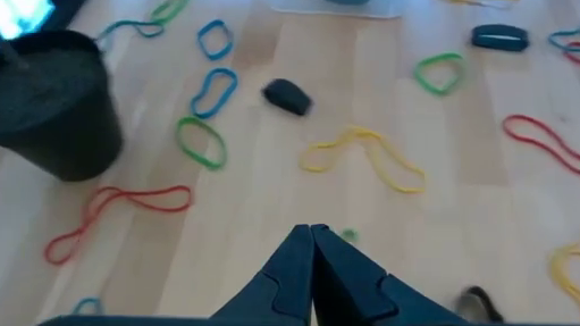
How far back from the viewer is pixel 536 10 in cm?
47.8

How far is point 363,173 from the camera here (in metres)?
0.346

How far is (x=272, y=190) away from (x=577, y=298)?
24.6 centimetres

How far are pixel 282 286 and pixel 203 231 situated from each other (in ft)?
0.849

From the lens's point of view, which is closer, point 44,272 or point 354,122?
point 44,272

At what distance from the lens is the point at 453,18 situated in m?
0.472

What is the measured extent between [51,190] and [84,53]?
133mm

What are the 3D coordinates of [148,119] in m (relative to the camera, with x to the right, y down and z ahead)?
(-0.152, -0.046, 0.385)

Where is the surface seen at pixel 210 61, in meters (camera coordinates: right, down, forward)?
(-0.095, -0.120, 0.435)

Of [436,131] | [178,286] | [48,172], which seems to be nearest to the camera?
[178,286]

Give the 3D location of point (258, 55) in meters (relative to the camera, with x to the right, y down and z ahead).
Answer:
(-0.039, -0.128, 0.440)

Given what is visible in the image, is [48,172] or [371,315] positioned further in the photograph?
[48,172]

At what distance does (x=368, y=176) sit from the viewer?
13.51 inches

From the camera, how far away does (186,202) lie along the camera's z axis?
12.90 inches

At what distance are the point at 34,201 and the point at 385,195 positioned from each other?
326 mm

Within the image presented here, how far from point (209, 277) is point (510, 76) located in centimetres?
37.5

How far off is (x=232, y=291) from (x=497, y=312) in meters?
0.196

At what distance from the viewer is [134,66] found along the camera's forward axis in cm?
43.3

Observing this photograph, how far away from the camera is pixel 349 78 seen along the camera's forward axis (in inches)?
16.34

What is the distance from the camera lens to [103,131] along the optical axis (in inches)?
12.36

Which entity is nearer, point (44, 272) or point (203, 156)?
point (44, 272)

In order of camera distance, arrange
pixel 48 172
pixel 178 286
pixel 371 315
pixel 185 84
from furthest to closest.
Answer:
pixel 185 84, pixel 48 172, pixel 178 286, pixel 371 315

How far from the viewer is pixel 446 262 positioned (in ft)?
0.973
